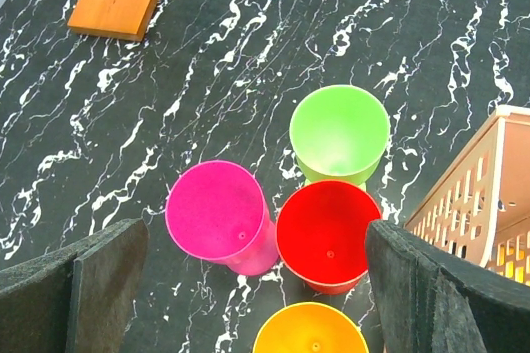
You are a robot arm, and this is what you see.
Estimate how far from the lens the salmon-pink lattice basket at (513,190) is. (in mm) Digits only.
289

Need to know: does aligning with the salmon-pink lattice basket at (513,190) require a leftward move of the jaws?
nope

